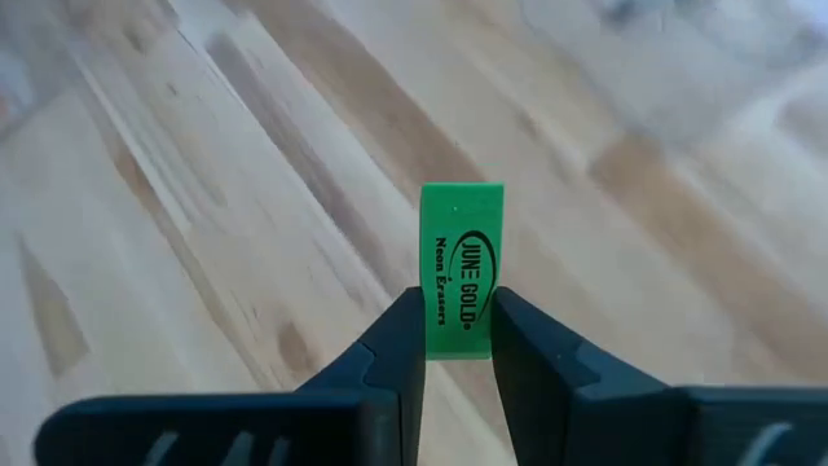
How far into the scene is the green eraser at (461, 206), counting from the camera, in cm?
It's 9.8cm away.
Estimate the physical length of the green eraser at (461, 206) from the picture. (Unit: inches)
That's around 1.7in.
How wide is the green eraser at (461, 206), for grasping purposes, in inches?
Approximately 0.7in.
